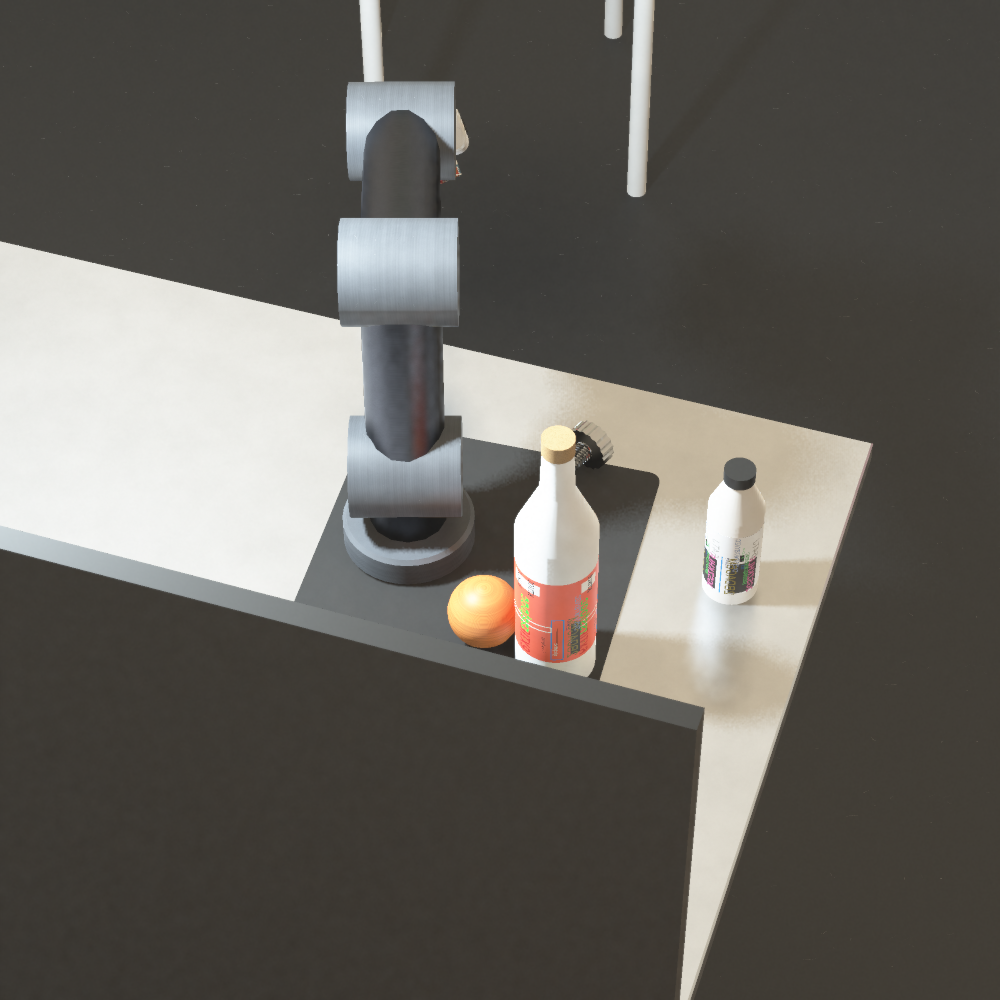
How wide do my fingers need to spread to hold the bottle at (734, 535)?
About 0.05m.
